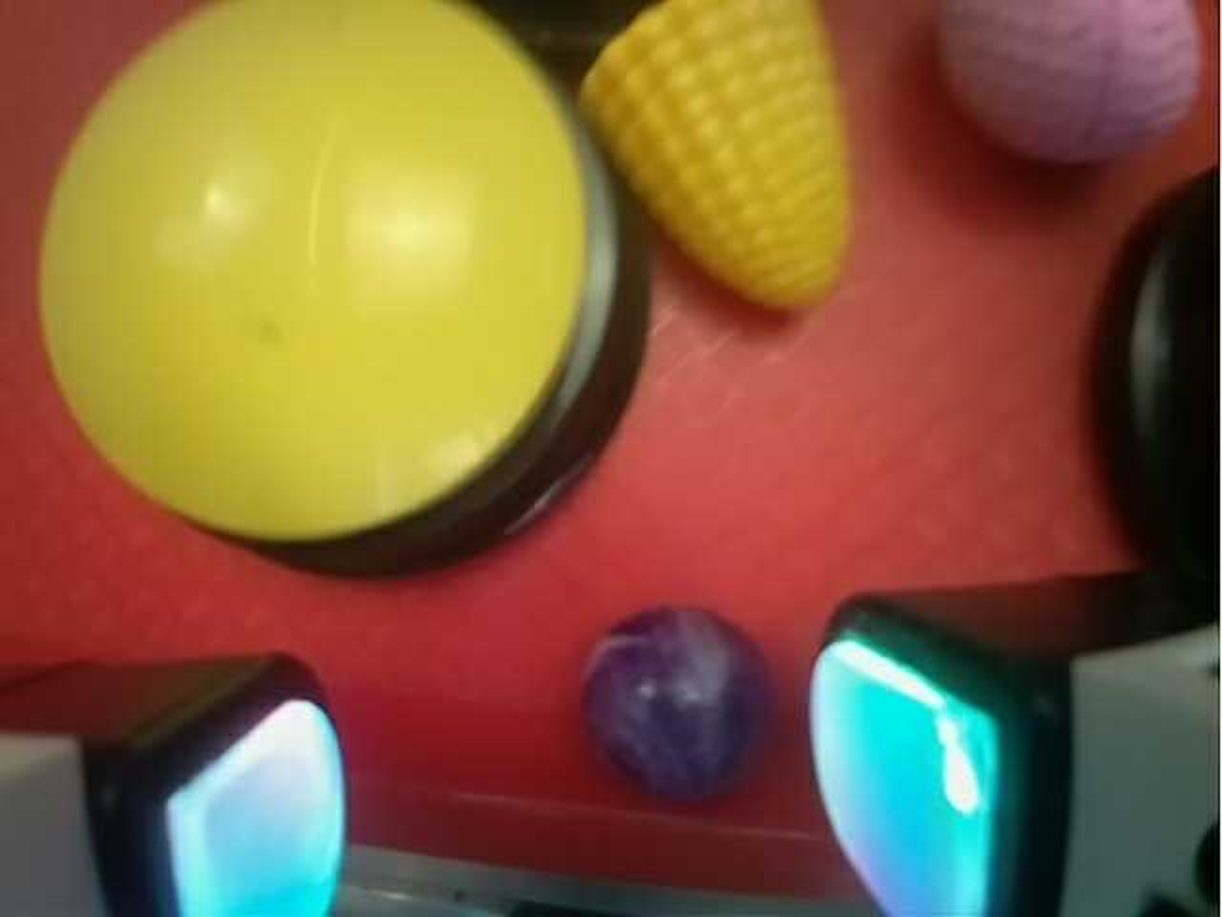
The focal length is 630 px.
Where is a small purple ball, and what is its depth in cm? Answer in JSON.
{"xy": [676, 700], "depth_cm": 7.8}
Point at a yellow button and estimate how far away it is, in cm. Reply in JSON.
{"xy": [314, 258], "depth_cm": 6.7}
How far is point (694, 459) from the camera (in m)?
0.101
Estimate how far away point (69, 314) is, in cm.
7.2
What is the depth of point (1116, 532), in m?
0.096
